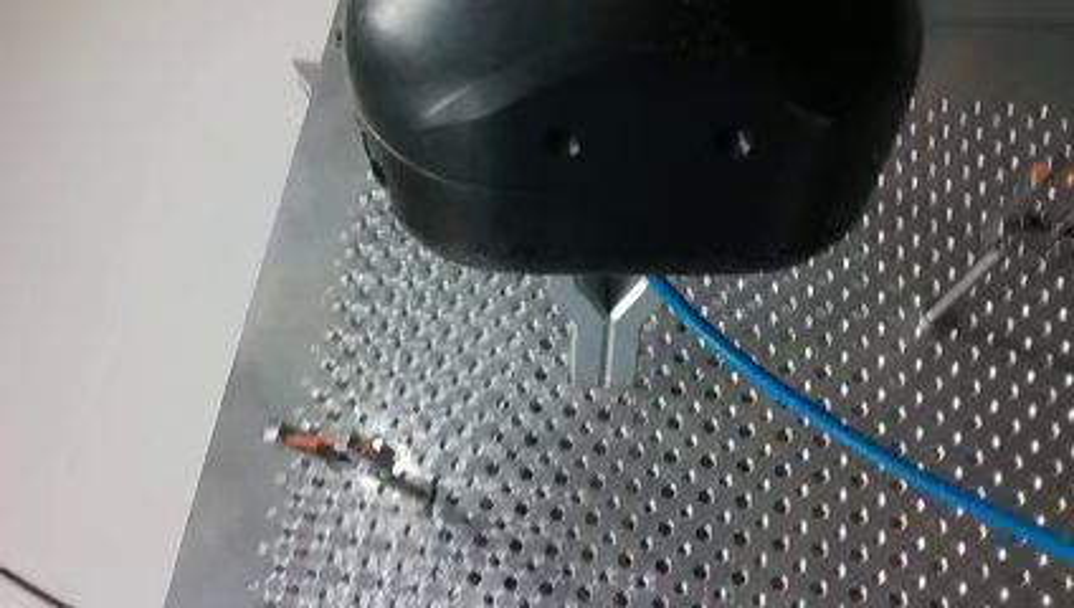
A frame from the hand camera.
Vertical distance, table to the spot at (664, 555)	0 cm
